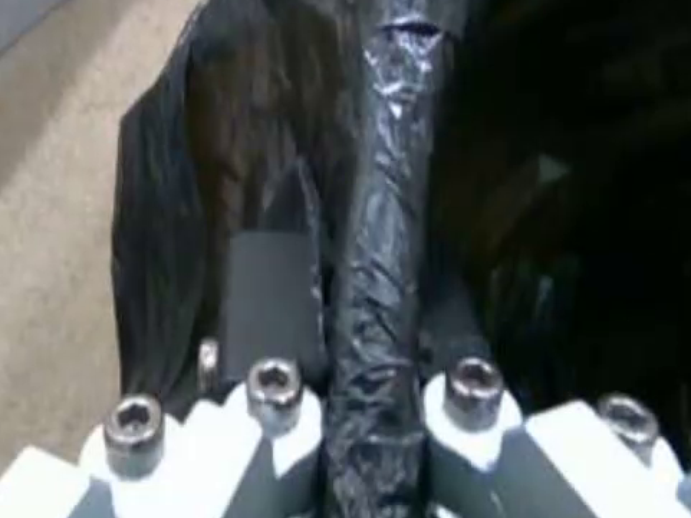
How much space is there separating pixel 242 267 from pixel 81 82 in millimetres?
601

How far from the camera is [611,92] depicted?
0.686ft

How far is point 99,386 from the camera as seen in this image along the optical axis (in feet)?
1.651

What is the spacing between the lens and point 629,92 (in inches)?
8.27

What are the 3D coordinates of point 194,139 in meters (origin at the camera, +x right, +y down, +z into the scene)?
(-0.035, -0.021, 0.158)

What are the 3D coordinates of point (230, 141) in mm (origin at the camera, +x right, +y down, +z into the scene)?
(-25, -19, 147)

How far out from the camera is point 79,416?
0.490 metres

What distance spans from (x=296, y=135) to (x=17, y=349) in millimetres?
451

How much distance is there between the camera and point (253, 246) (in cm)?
11.5

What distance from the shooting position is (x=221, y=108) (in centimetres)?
15.0

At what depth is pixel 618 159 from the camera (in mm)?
221

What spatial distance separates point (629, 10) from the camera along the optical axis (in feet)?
0.646

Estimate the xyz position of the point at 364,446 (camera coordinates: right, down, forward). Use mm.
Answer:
(2, 18, 93)

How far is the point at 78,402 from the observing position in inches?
19.53
